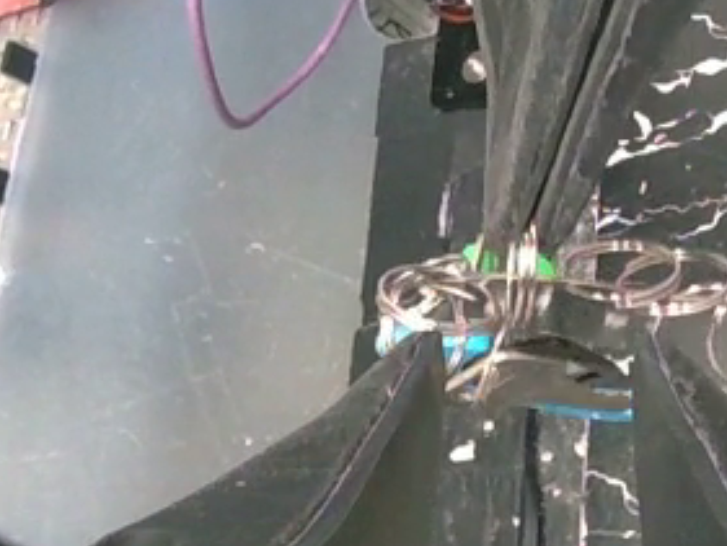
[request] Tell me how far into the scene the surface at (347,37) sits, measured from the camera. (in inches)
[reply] 27.2 inches.
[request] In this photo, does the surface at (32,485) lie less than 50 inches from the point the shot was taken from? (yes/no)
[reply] Yes.
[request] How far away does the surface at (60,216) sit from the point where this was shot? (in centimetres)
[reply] 83.4 centimetres.
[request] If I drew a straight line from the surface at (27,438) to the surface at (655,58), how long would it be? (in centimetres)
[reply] 70.4 centimetres.
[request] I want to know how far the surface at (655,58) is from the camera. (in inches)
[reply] 5.9 inches.
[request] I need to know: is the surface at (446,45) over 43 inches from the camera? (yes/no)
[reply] No.
